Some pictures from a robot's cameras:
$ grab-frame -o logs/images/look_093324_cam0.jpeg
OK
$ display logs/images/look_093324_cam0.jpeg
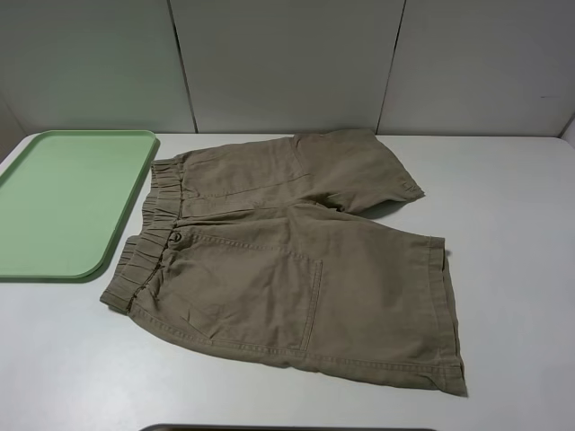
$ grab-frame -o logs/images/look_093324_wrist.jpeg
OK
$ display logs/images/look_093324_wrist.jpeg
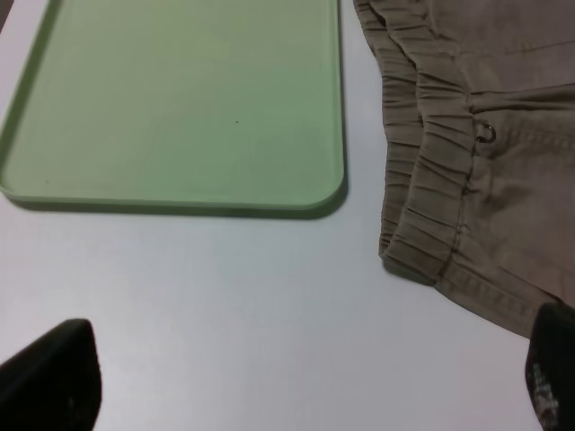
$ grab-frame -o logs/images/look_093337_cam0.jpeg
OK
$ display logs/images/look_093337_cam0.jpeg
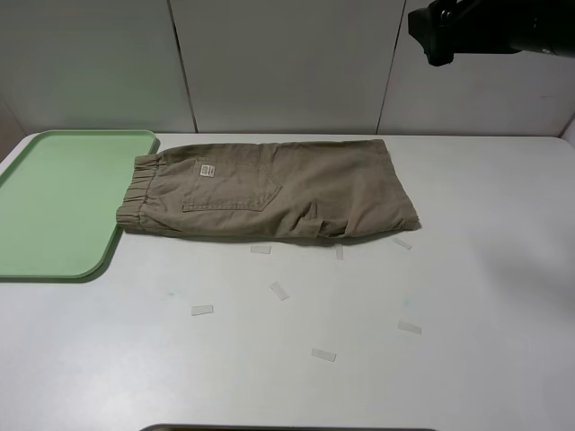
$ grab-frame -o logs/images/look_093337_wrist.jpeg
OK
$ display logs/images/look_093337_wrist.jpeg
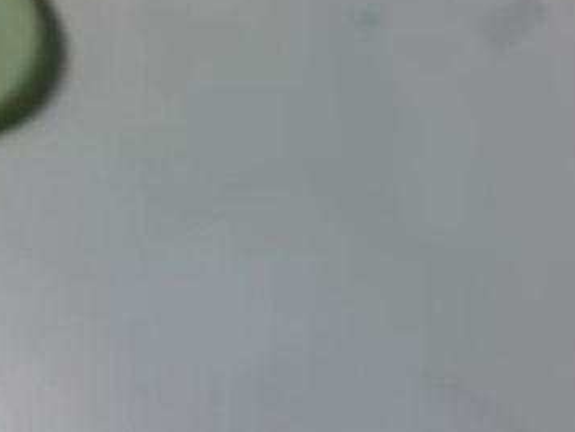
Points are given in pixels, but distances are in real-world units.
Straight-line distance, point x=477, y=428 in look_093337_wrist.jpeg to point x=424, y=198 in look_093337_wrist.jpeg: 3.1 inches.
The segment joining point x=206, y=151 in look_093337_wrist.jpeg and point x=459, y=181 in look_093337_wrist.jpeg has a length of 3.5 inches.
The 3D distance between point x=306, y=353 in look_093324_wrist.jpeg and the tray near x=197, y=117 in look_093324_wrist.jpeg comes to 8.2 inches.
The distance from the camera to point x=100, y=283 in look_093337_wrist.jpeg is 13.0 inches.
